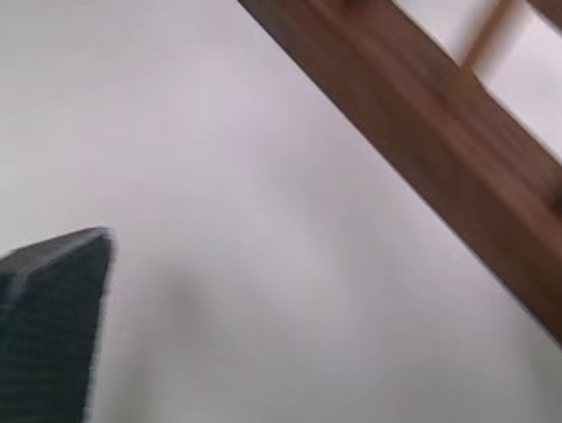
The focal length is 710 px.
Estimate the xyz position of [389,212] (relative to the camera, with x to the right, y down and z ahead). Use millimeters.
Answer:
(26, 0, 170)

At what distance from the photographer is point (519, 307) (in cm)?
16.1

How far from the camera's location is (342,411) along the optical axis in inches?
5.23

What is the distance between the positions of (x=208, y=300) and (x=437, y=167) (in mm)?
64

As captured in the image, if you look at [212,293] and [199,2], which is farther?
[199,2]

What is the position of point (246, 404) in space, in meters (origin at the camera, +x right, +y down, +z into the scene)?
(-0.006, 0.035, 0.129)

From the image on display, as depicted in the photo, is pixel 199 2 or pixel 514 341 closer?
pixel 514 341

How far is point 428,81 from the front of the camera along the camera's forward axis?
0.563 ft

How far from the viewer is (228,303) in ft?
0.461

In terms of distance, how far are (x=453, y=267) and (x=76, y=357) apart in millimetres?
100

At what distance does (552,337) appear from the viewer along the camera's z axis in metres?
0.158

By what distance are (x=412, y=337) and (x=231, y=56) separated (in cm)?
9.0

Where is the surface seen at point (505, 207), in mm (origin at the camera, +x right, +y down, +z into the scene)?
(50, -1, 156)

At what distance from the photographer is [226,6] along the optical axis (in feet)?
0.665

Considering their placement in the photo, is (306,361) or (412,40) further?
(412,40)

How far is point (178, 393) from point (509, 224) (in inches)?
3.21

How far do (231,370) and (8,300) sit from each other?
0.066 m

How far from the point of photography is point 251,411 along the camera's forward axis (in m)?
0.128

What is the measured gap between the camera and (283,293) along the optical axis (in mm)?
147

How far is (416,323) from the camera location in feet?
0.496

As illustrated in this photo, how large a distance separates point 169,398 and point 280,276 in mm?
37
